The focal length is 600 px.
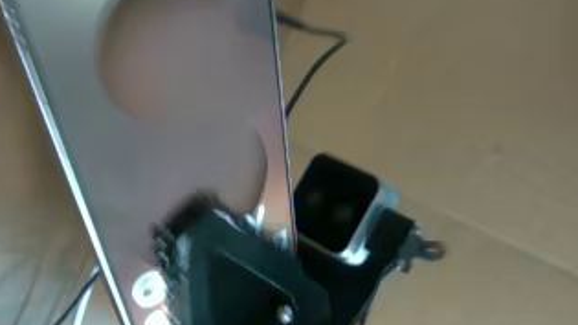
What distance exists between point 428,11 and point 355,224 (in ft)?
2.294

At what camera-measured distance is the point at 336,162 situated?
286 mm

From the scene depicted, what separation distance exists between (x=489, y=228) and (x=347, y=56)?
33.4 cm

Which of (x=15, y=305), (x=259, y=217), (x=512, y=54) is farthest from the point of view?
(x=512, y=54)

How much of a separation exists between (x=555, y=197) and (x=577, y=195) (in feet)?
0.099

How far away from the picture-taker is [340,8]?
92.1cm

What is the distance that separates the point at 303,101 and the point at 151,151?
756 mm

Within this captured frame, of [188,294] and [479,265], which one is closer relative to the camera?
[188,294]

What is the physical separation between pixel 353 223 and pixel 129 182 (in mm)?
119

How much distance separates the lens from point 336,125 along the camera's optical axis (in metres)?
0.921

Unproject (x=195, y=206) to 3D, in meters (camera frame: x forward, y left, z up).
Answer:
(0.202, 0.032, -0.015)

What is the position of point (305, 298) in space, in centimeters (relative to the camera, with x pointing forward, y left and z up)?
(22.9, -0.6, -5.2)

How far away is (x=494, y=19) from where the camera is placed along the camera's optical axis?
2.873ft

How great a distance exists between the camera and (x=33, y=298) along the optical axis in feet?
1.605

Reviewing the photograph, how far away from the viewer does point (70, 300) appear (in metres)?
0.568

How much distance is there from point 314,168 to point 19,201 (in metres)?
0.226

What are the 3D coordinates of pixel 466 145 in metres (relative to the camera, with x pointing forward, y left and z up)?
(0.883, -0.264, 0.024)

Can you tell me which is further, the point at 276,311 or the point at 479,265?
the point at 479,265

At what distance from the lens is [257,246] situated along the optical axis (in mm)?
215

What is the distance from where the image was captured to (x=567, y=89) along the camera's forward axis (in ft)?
2.803

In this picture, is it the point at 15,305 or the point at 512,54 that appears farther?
the point at 512,54

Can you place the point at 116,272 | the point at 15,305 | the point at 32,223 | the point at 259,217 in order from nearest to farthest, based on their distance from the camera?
1. the point at 116,272
2. the point at 259,217
3. the point at 32,223
4. the point at 15,305

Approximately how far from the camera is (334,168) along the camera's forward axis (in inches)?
11.19
